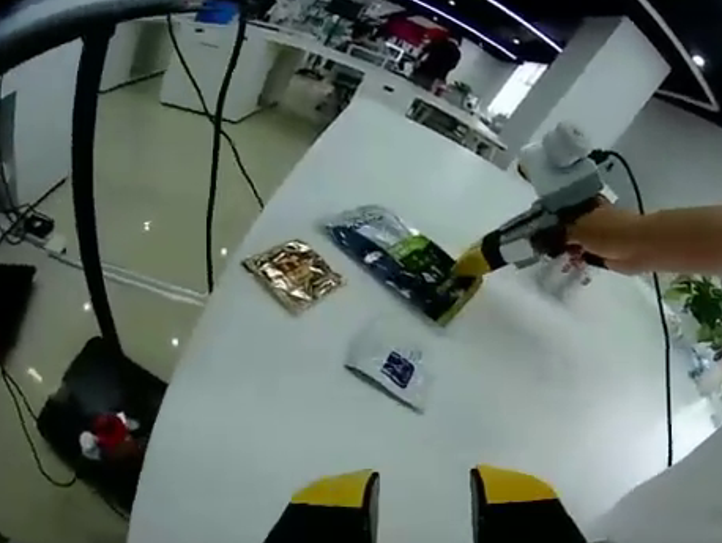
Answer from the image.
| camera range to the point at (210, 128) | 2.19 meters. |
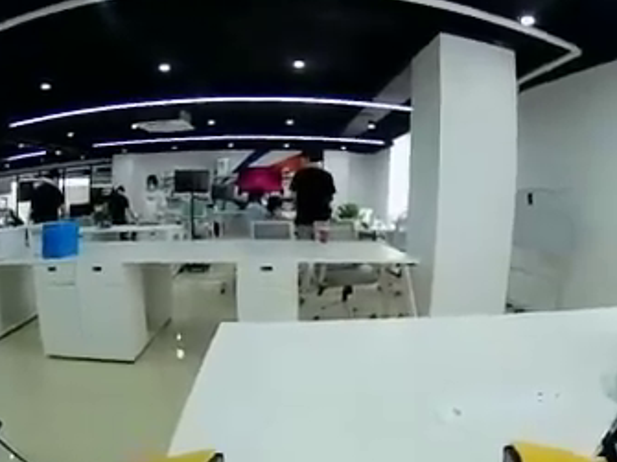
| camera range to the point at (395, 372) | 0.78 meters. |
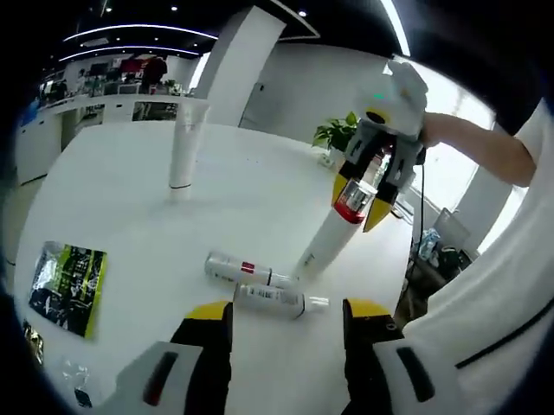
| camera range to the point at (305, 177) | 0.68 meters. |
